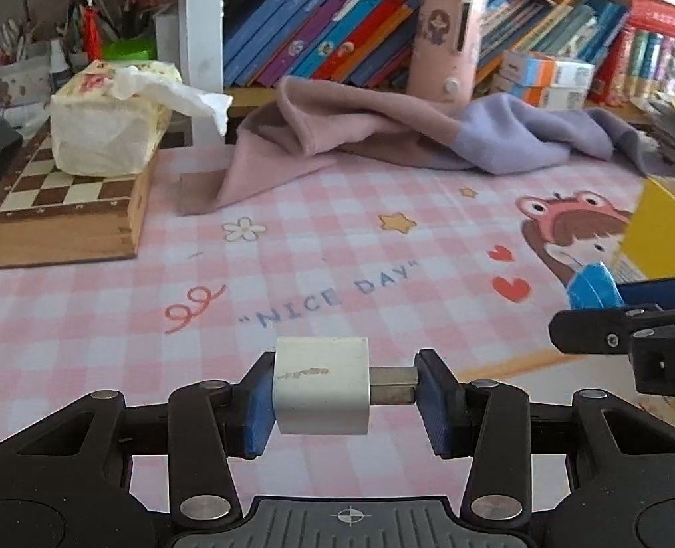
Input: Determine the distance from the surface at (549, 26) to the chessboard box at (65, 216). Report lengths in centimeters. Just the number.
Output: 68.7
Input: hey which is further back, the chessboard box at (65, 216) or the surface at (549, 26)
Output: surface at (549, 26)
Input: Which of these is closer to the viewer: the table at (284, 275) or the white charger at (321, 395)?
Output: white charger
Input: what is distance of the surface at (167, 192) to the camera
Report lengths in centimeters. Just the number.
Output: 47.8
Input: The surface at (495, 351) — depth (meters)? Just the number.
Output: 0.344
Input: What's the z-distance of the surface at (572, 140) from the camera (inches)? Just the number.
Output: 23.4
